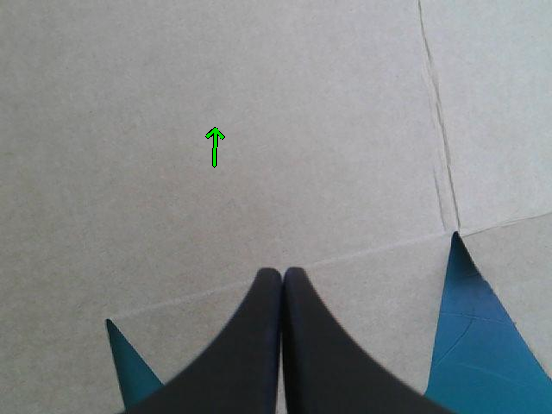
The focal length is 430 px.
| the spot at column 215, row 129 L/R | Left |
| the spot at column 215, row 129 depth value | 20.6 cm |
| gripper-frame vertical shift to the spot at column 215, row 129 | Up by 2.6 cm |
